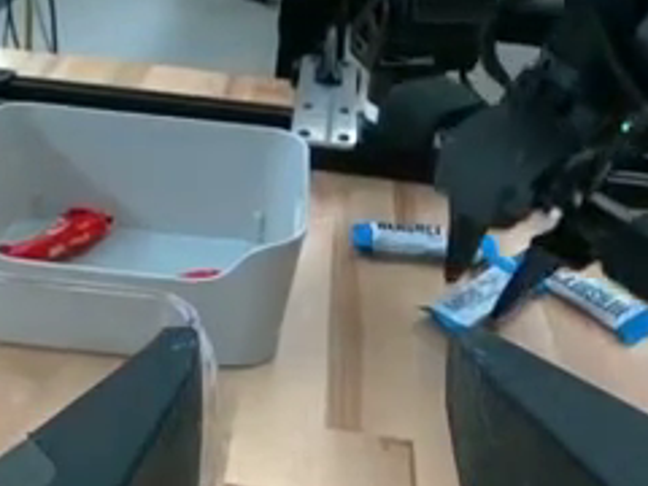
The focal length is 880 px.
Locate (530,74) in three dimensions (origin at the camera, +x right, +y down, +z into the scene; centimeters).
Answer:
(10.1, -8.4, 44.2)

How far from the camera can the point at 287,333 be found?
19.34 inches

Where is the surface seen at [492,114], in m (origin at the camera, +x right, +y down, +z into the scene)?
(0.084, -0.065, 0.448)

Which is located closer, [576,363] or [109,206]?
[576,363]

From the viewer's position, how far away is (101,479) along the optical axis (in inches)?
2.61

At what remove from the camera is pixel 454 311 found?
517 mm

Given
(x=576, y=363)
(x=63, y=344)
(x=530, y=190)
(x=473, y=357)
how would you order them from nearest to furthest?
(x=473, y=357) → (x=530, y=190) → (x=63, y=344) → (x=576, y=363)

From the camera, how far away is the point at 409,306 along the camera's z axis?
0.531m

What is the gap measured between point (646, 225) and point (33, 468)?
418 millimetres

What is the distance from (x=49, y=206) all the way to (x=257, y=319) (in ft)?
0.610

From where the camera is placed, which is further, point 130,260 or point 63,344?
point 130,260

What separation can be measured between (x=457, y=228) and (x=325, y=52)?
1.052 feet

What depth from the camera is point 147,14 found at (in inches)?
133.75

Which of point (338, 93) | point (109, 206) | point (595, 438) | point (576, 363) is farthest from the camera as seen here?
point (338, 93)

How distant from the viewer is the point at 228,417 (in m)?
0.430

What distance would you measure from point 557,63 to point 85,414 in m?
0.391

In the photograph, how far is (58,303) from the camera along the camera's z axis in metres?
0.432

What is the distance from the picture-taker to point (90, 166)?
0.536 metres

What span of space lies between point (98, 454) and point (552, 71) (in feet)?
1.300

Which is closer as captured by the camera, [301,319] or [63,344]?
[63,344]

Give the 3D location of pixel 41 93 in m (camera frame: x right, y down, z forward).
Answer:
(-0.233, -0.123, 0.697)

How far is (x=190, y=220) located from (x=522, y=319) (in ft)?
0.695

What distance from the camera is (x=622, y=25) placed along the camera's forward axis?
40.1 cm
